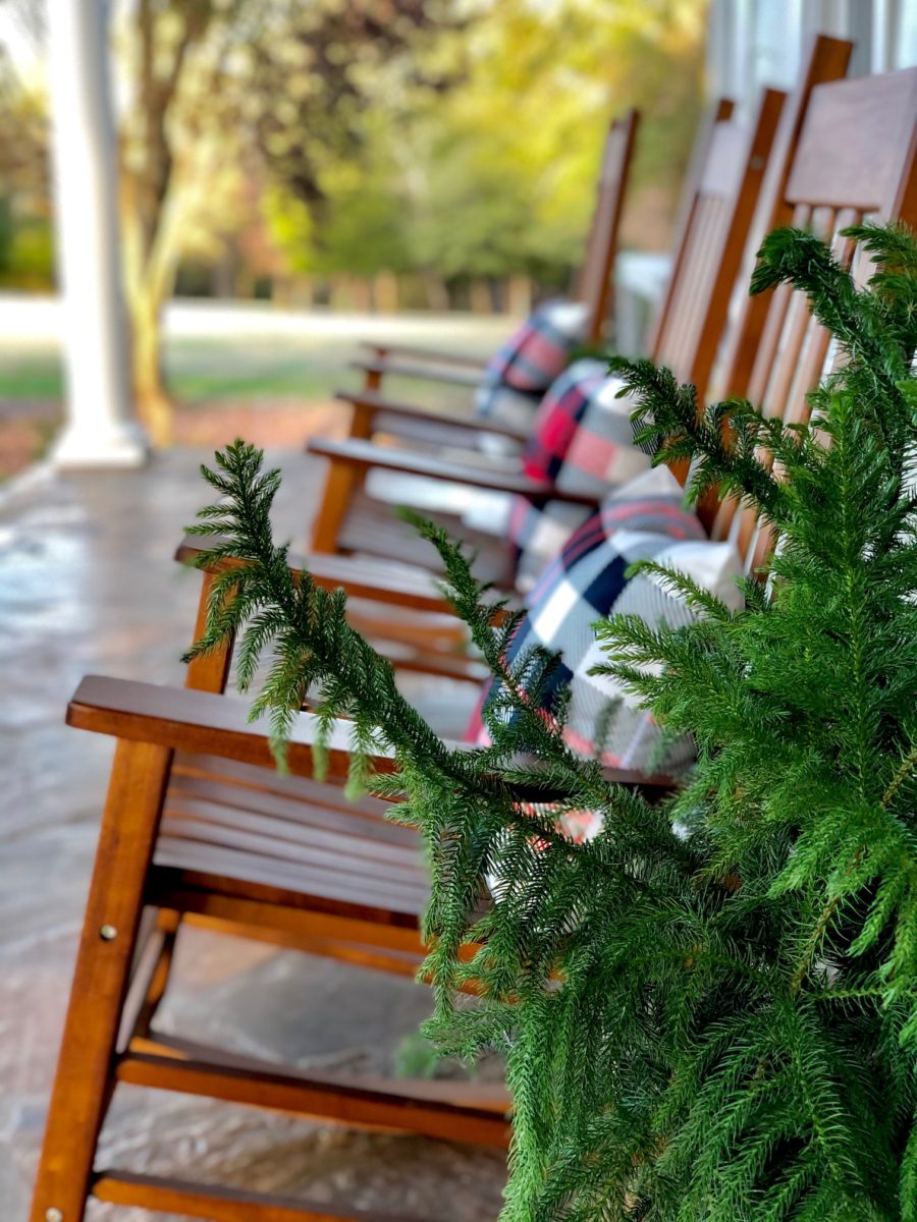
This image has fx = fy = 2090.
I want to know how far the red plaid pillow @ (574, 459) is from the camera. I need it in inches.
125.9 inches
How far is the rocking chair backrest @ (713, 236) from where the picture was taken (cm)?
340.8 centimetres
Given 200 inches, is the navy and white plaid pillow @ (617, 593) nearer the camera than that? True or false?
True
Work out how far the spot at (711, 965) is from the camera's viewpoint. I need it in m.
1.842 metres
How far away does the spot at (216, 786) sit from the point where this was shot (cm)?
249.6 centimetres
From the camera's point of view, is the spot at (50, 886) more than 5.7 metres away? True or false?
False
